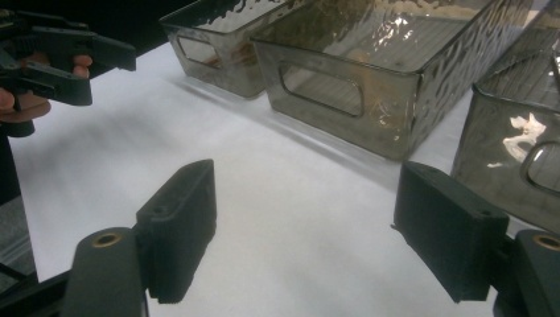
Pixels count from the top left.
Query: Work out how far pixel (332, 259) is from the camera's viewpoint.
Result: 6.9 inches
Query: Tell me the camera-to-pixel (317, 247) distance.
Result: 7.2 inches
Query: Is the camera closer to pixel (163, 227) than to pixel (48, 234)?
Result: Yep
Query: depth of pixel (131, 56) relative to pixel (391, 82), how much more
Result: 4.2 inches
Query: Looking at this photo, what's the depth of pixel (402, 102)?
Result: 7.0 inches
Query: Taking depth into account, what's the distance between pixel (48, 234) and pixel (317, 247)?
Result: 8.9 inches
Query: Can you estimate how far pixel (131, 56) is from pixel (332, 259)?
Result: 10.3 inches
